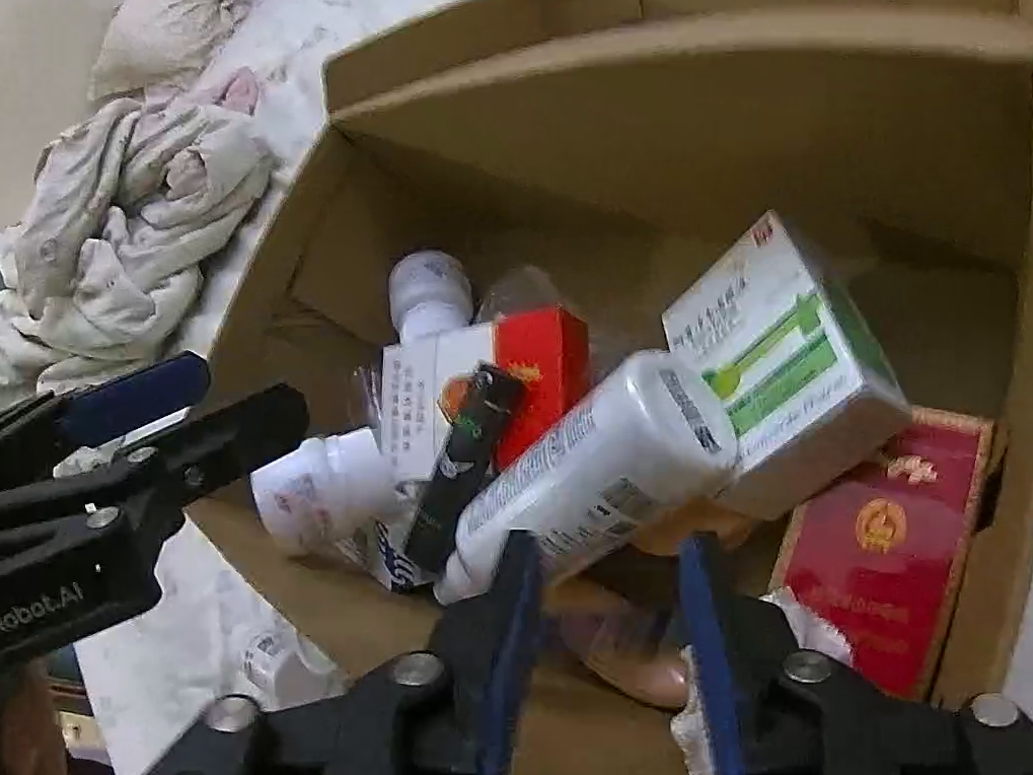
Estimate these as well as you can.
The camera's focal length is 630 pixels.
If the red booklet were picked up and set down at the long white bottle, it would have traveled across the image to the left.
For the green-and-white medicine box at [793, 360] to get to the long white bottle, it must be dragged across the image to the left.
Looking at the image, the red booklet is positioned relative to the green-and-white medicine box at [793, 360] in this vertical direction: down.
